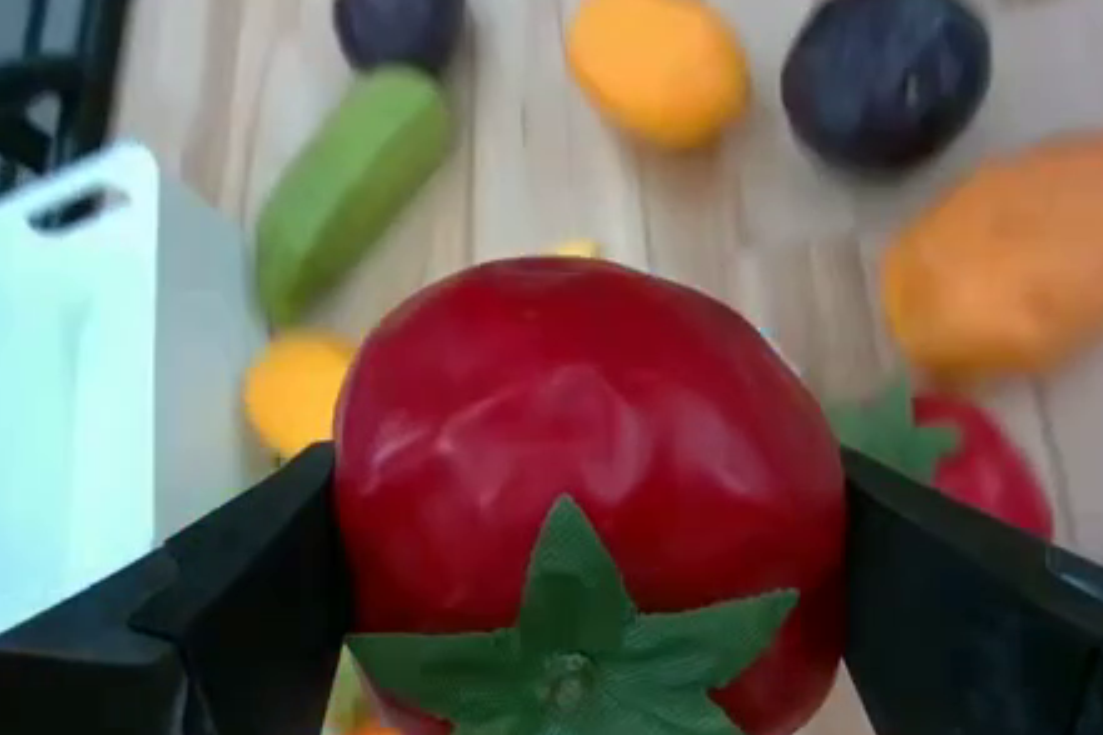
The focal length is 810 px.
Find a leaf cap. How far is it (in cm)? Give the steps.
Pixel: (571, 636)
Endpoints: (348, 641), (771, 641)
Size in the image = 771 - 348 = 423 px
Actual size ~ 4.3 cm
Depth = focal length * actual size / size in the image = 810 * 4.3 / 423 = 8.2 cm
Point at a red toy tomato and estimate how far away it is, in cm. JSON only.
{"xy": [591, 488], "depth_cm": 7.7}
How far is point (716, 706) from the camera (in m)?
0.085
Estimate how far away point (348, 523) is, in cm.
8.8
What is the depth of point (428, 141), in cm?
36.9
